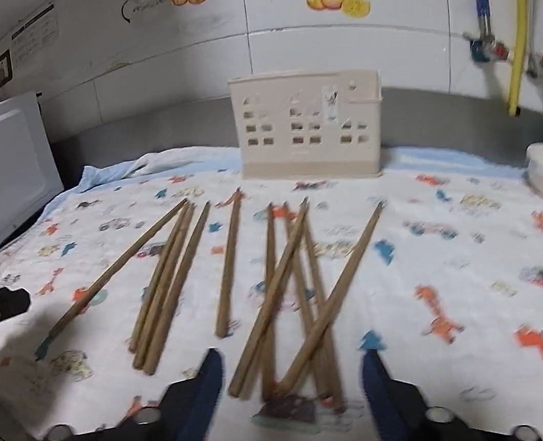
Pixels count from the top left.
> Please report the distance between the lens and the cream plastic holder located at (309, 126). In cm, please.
39.2
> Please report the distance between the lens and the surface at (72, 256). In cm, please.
33.0
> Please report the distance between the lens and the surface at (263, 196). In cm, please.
38.7
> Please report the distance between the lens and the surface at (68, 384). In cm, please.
16.9
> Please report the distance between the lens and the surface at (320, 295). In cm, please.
21.9
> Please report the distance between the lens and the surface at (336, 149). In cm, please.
40.0
